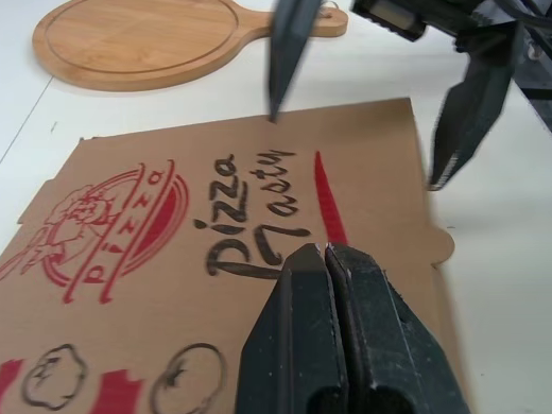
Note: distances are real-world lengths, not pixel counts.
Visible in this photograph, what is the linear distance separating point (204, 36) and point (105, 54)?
0.316 feet

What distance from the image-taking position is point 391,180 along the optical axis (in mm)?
152

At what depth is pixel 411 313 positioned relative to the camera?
0.225ft

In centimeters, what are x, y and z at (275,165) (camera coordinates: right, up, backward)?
(0.0, 1.7, -16.6)

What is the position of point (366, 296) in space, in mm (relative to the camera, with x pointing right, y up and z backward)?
(15, -15, -69)

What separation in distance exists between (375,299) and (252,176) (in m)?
0.10

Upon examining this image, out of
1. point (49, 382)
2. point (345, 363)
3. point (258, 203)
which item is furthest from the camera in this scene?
point (258, 203)

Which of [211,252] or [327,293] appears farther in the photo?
[211,252]

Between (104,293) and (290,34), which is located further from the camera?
(290,34)

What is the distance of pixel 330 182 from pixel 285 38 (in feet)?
0.22

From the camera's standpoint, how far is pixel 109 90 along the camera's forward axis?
1.231 ft

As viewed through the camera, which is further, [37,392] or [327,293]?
[37,392]

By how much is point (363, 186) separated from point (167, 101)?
25.8 cm

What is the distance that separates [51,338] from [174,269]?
0.04 meters

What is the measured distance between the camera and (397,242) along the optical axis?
0.428 feet

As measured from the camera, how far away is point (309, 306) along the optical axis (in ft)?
0.22

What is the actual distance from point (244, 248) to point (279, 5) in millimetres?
111

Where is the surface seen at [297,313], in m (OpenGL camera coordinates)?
(0.004, -0.017, -0.067)

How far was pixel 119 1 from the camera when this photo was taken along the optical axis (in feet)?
1.59

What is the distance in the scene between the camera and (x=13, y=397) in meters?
0.13

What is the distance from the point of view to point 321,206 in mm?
149

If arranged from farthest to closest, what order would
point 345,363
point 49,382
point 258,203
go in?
point 258,203 → point 49,382 → point 345,363

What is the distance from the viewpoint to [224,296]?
0.13 metres
